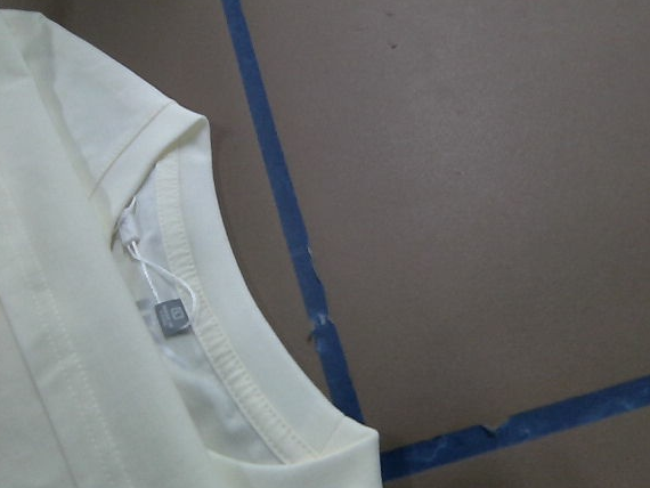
Estimate the distance from the camera to the collar seen at (x=226, y=341). Report lengths in centimetres.
22.0 cm

Estimate the distance from the camera to the point at (x=191, y=250). Report lengths in centimetres.
23.8 cm

Estimate the distance from the camera to the point at (x=198, y=460). Report lengths in centimetres.
20.0 cm

Estimate the distance from the camera to the point at (x=504, y=165). Report lengths in centimetres.
23.5 cm

Estimate the distance from the camera to the point at (x=191, y=11). Report lengths in centimetres.
29.2 cm

Estimate the distance from the camera to the point at (x=170, y=419). Report lengths in centimetres.
20.7 cm

